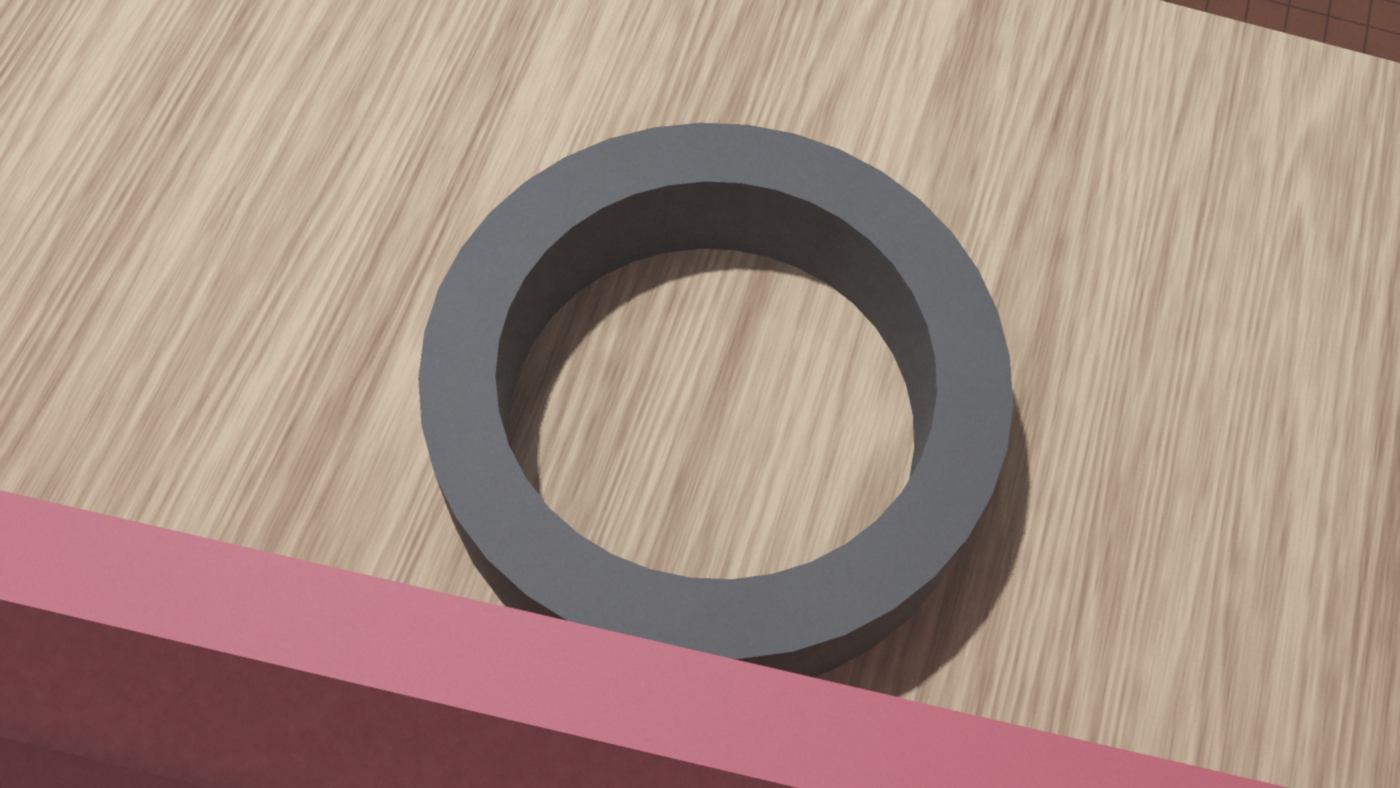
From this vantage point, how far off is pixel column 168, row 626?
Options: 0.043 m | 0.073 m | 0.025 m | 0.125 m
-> 0.125 m
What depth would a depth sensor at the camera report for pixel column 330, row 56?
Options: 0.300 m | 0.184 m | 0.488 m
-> 0.300 m
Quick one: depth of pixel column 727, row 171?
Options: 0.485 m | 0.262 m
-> 0.262 m
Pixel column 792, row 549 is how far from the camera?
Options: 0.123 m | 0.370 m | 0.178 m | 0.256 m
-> 0.256 m
